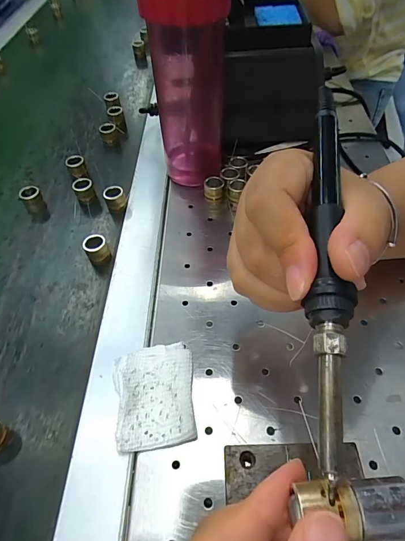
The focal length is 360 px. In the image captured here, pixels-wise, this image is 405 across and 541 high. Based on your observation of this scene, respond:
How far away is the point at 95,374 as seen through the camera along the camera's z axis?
0.836 feet

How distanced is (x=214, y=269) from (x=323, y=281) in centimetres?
17.2

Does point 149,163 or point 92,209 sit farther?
point 149,163

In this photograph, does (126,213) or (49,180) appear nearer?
(126,213)

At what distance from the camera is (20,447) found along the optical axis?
231 millimetres

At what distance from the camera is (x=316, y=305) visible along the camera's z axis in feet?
0.465

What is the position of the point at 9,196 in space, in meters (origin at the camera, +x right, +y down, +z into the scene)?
(-0.212, -0.081, 0.403)

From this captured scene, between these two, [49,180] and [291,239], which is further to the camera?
[49,180]

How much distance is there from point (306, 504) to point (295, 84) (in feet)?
1.226

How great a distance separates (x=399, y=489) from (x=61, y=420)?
202 millimetres

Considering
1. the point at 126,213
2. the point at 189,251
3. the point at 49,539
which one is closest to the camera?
the point at 49,539

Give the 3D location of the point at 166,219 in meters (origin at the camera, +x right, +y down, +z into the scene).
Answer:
(-0.035, -0.049, 0.351)

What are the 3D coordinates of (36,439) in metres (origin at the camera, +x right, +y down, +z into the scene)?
(-0.108, 0.109, 0.233)

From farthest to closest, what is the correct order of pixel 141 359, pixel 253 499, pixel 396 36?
1. pixel 396 36
2. pixel 141 359
3. pixel 253 499

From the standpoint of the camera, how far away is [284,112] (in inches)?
15.57

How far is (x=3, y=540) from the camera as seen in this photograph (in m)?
0.200

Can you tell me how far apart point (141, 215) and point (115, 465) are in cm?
22.5

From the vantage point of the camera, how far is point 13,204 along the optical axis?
1.290 ft

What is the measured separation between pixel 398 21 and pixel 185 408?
3.003ft

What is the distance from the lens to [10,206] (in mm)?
392

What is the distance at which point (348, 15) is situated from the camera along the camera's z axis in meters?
0.607

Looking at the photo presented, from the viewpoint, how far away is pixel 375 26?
74.5cm

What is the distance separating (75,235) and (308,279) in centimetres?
26.8
